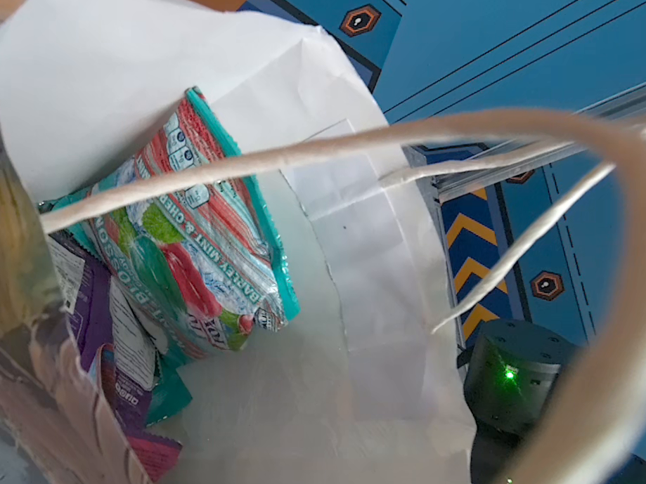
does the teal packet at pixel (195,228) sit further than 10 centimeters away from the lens Yes.
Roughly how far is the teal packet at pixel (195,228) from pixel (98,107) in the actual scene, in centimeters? 7.5 centimeters.
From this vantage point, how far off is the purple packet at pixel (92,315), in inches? 9.9 inches.
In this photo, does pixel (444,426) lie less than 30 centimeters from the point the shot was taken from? Yes.
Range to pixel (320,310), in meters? 0.266 meters.
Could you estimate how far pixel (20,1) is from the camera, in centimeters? 10.5 centimeters.
